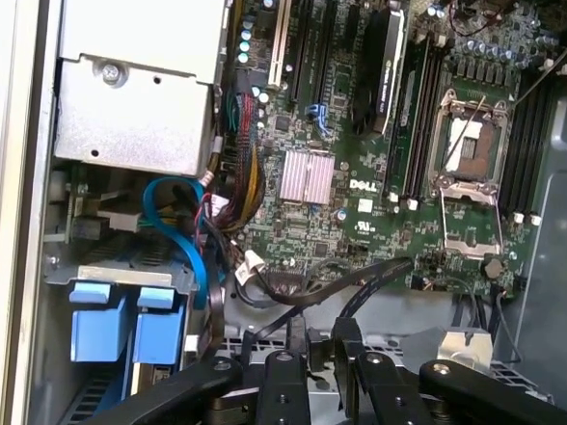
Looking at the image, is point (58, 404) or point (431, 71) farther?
point (431, 71)

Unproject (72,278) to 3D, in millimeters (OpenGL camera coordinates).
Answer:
(-103, -32, -185)

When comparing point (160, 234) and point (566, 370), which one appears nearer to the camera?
point (160, 234)

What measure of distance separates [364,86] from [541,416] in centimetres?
25.5

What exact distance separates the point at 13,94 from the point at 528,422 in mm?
199

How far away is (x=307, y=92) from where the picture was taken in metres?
0.33

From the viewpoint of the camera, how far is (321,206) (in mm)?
342

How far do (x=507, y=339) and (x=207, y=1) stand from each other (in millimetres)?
419

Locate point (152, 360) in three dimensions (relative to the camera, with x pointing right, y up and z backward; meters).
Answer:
(-0.066, -0.076, -0.194)

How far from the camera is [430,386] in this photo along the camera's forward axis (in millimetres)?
107

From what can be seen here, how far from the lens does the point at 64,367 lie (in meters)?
0.23

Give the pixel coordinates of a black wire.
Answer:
[365, 277]

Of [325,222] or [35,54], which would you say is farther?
[325,222]

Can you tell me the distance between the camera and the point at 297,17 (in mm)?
314

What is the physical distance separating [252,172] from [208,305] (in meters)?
0.09

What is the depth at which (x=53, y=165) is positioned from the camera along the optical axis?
17.4 centimetres

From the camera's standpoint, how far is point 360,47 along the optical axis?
329 millimetres

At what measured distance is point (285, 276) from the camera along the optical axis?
341 millimetres
